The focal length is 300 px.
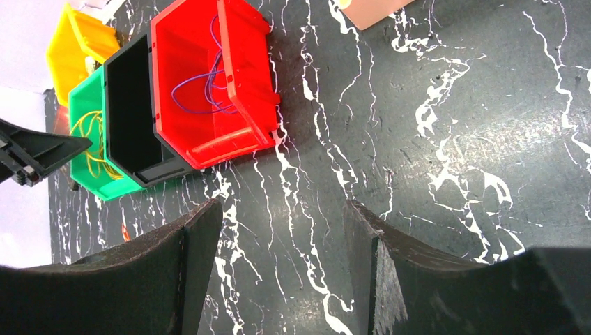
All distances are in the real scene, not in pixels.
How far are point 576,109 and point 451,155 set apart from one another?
79 millimetres

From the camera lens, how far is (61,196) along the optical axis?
0.688 metres

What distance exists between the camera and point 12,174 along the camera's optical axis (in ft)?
1.272

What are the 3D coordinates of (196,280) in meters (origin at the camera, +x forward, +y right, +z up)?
(0.108, -0.036, -0.040)

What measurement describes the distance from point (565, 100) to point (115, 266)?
269 mm

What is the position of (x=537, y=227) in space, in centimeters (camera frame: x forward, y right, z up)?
(20.6, 16.6, -3.9)

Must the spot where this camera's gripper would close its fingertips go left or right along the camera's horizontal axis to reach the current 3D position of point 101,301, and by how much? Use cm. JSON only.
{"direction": "left", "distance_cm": 2.9}

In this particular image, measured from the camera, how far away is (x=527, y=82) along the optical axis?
0.702ft

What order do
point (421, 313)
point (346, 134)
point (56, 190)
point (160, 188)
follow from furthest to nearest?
point (56, 190) → point (160, 188) → point (346, 134) → point (421, 313)

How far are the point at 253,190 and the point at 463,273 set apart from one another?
32.0 centimetres

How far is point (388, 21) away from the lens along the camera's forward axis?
0.275 meters

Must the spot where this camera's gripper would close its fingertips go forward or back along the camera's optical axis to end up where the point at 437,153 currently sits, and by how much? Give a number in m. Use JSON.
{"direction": "forward", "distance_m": 0.096}

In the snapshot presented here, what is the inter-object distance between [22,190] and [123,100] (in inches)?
21.03

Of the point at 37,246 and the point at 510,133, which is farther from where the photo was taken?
the point at 37,246

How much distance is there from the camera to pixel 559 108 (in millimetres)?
203

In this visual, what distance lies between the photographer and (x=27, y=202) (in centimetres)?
72.6

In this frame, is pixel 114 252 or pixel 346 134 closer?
pixel 114 252

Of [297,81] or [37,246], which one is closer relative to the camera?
[297,81]

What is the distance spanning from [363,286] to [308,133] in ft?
0.739

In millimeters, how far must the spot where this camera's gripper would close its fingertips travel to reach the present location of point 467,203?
162

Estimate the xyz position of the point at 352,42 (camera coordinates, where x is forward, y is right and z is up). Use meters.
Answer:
(0.295, 0.055, 0.126)

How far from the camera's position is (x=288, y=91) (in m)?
0.336

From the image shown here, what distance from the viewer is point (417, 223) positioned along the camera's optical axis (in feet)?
0.823

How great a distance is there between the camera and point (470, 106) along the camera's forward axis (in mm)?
234

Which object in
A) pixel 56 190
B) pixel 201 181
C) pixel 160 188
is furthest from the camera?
pixel 56 190

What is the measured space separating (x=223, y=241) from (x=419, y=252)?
332 mm

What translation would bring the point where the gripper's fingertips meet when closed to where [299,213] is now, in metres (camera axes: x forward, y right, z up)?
(0.168, 0.011, -0.028)
